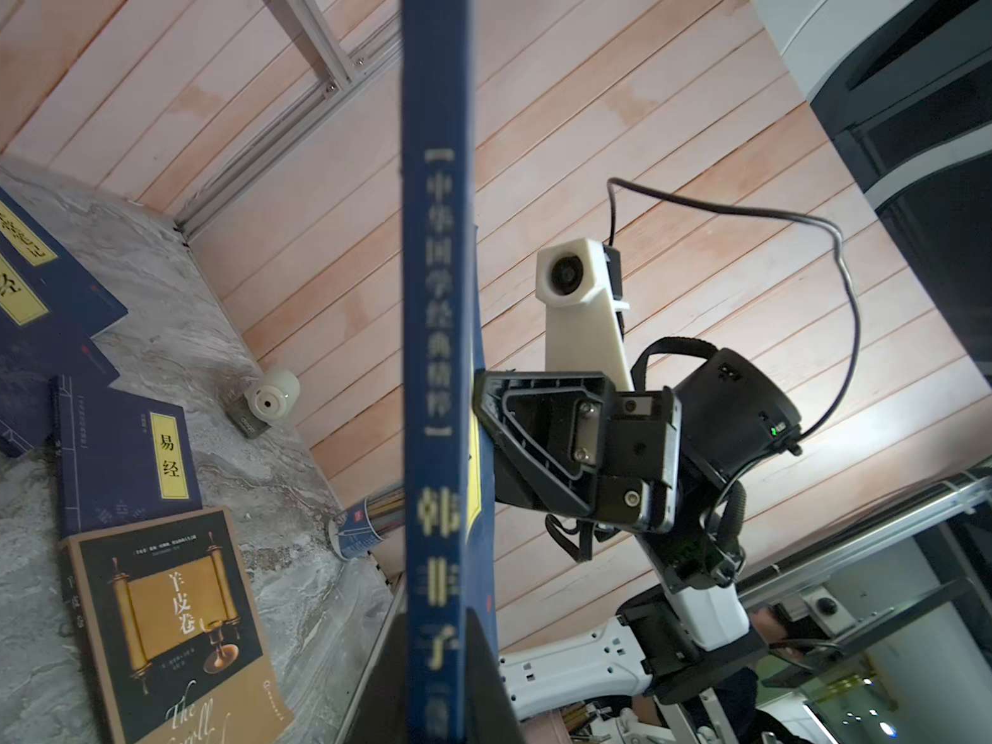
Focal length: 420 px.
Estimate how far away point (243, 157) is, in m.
0.724
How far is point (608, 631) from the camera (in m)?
0.480
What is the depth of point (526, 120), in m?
0.691
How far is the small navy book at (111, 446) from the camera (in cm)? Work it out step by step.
Physical span ≈ 12.6 cm
Endpoints: (59, 457), (187, 431)
Apparent span = √((187 − 59)² + (457 − 431)²) = 131 px
Distance from the camera = focal length × physical span / apparent span = 420 × 12.6 / 131 = 40.4 cm
